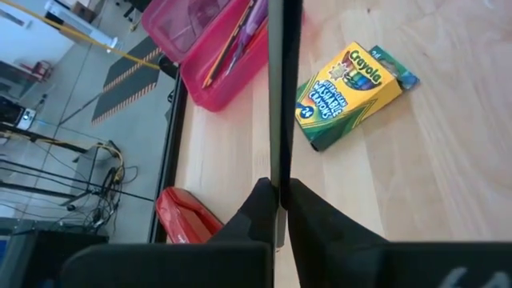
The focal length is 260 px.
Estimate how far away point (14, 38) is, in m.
4.333
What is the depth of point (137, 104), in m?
2.721
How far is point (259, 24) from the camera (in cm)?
40.0
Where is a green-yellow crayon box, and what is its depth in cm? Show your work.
Pixel: (353, 87)
Opposite edges: (300, 124), (381, 65)
Size in the image = sqrt((381 - 300)**2 + (124 - 65)**2) = 100 px
True size ~ 9.2 cm
Distance from the camera = focal length * true size / size in the image = 260 * 9.2 / 100 = 23.9 cm
